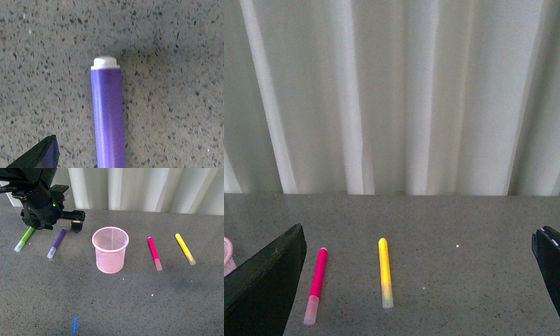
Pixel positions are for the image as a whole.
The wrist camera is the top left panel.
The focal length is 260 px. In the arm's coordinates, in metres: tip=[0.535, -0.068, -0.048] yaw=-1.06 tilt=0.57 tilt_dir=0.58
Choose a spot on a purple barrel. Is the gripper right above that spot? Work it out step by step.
Purple barrel: at (110, 160)
Spot straight below the gripper: (154, 133)
Gap right in the picture ≈ -0.023 m
Gap up in the picture ≈ -0.012 m
Picture right, in the arm's axes = (cos(yaw), sin(yaw)) = (cos(-1.06), sin(-1.06)) = (0.489, -0.872)
Picture up, in the arm's axes = (-sin(yaw), cos(yaw)) = (0.872, 0.489)
Move = gap right × picture right + gap up × picture up = -0.023 × (0.489, -0.872) + (-0.012) × (0.872, 0.489) = (-0.022, 0.014) m
Goal = tip + move = (0.535, -0.068) + (-0.022, 0.014) = (0.513, -0.054) m
Length of the move = √((-0.022)² + 0.014²) = 0.026 m
Lined up (within 0.02 m)? 0.026 ≥ 0.02, so no
